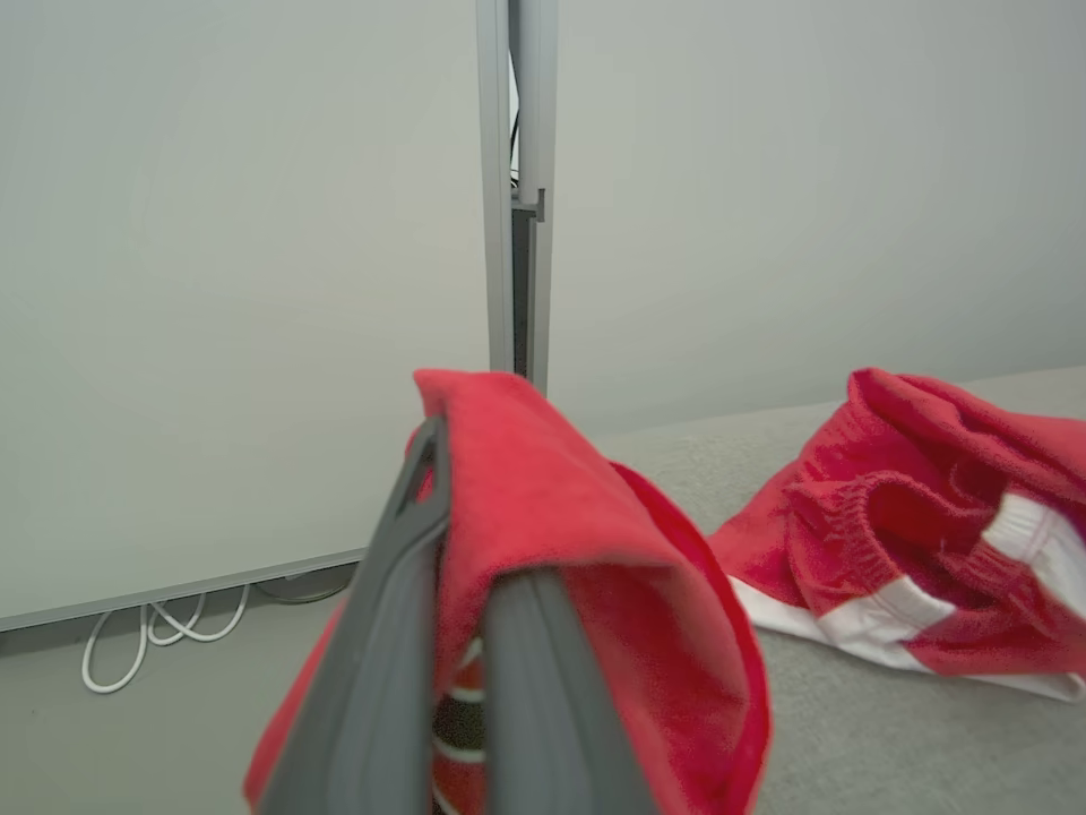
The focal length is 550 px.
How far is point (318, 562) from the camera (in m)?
0.716
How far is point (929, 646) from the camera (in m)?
0.207
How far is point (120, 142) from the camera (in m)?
0.471
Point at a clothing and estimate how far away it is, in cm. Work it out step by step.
Position in the image: (963, 541)
Endpoints: (928, 670), (994, 406)
Apparent size = √((994 − 928)² + (670 − 406)²) = 272 px
Actual size ≈ 10.7 cm
Depth = focal length × actual size / apparent size = 550 × 10.7 / 272 = 21.6 cm
